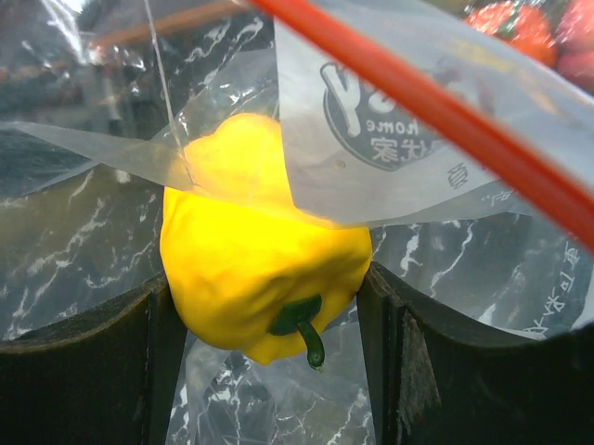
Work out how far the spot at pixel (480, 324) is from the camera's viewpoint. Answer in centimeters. 8.0 cm.
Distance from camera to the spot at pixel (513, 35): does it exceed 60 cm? No.
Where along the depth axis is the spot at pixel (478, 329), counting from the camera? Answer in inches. 3.0 in.
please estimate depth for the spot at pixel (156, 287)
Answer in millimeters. 107 mm.
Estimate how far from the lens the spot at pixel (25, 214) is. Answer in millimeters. 400 mm.
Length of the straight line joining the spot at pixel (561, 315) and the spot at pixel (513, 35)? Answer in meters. 0.202 m.
